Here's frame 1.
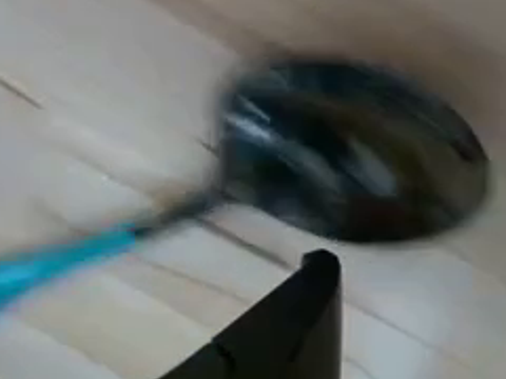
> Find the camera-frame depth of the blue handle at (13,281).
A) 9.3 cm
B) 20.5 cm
B) 20.5 cm
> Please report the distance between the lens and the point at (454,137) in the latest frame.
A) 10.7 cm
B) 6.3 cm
A) 10.7 cm
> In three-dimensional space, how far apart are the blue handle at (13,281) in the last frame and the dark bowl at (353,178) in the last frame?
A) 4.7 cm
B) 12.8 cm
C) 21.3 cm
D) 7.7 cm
B) 12.8 cm
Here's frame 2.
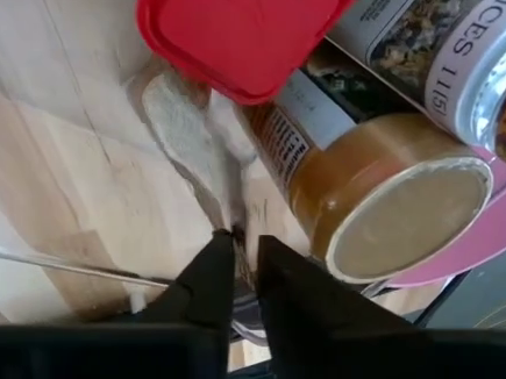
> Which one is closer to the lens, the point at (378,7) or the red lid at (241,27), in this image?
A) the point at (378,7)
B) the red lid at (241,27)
B) the red lid at (241,27)
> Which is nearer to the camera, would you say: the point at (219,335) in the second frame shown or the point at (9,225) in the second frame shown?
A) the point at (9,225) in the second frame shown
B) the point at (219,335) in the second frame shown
B) the point at (219,335) in the second frame shown
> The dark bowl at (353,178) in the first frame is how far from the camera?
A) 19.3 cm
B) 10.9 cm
B) 10.9 cm
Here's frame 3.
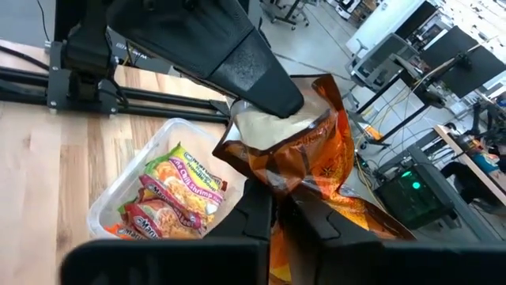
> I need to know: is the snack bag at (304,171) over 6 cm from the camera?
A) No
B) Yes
B) Yes
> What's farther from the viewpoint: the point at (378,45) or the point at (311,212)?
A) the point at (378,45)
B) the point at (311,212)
A) the point at (378,45)
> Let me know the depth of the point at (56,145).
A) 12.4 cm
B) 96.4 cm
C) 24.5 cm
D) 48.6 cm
D) 48.6 cm
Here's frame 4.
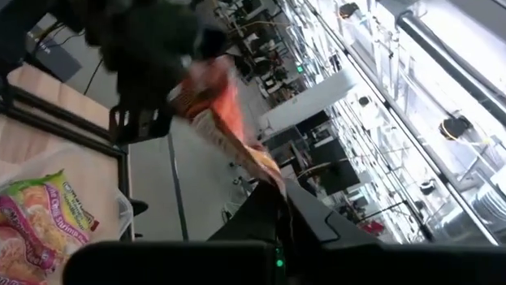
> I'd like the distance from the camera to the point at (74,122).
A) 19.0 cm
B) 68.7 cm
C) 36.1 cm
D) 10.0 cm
B) 68.7 cm
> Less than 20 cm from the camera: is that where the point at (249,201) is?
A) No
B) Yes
B) Yes
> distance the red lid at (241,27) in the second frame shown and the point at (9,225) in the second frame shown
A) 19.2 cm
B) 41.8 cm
A) 19.2 cm
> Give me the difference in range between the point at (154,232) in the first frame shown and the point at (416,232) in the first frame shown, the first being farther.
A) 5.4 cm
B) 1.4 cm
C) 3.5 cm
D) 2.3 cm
A) 5.4 cm
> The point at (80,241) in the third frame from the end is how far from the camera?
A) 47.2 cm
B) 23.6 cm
B) 23.6 cm
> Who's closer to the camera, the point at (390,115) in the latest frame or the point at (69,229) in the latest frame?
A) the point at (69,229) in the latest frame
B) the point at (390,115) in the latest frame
A) the point at (69,229) in the latest frame
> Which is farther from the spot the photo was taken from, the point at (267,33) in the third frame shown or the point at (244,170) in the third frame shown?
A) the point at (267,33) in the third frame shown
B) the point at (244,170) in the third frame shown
A) the point at (267,33) in the third frame shown
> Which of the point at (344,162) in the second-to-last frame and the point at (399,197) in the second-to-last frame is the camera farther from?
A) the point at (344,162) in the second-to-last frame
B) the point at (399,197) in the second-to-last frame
B) the point at (399,197) in the second-to-last frame
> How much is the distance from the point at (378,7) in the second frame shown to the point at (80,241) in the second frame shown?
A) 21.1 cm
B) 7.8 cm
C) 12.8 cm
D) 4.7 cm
A) 21.1 cm
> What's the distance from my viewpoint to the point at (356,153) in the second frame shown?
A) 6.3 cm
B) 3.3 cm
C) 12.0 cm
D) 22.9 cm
C) 12.0 cm
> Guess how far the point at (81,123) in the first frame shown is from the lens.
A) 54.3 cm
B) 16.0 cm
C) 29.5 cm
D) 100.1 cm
B) 16.0 cm
